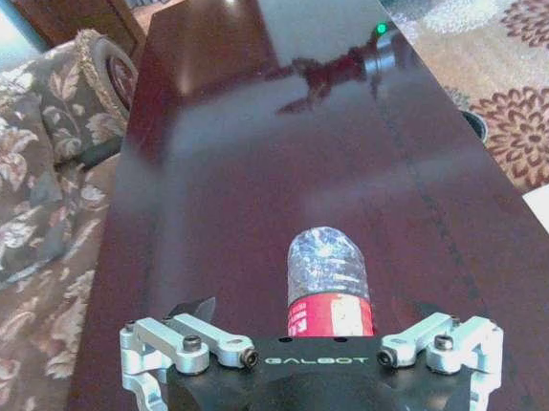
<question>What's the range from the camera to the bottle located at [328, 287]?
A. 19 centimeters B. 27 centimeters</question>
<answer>B</answer>
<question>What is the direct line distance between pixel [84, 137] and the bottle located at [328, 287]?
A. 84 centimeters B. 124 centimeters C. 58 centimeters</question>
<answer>B</answer>
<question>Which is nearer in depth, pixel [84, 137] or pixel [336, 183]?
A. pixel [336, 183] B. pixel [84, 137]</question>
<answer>A</answer>
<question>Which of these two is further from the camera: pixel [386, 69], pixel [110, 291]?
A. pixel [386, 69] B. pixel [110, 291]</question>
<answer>A</answer>
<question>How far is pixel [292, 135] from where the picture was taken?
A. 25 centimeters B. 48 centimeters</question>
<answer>B</answer>
